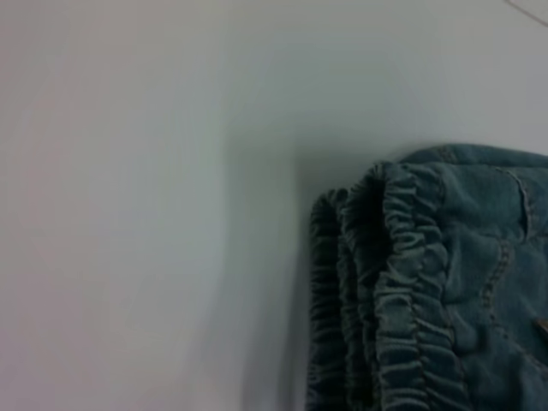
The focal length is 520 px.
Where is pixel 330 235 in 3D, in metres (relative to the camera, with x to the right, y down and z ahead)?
(0.027, 0.012, 0.227)

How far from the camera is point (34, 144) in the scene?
0.616 feet

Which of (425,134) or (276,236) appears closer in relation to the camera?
(276,236)

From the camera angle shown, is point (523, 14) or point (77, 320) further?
point (523, 14)

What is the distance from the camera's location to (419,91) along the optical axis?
0.298m

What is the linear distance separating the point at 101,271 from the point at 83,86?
7.2 centimetres

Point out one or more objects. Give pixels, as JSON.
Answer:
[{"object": "ruffled waist", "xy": [377, 283]}]

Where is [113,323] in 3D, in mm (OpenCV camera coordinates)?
(-55, 41, 185)

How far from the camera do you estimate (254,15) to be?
257 mm

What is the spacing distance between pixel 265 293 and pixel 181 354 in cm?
4.4

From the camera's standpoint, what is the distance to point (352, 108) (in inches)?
10.66

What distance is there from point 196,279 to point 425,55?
0.200m

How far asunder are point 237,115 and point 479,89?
0.583 ft

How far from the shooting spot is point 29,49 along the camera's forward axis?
0.196 m

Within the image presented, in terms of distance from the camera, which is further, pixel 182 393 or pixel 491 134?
pixel 491 134

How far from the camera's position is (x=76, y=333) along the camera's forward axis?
17.8 centimetres

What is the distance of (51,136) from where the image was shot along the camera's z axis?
0.628 ft

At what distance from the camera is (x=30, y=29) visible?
0.649 feet
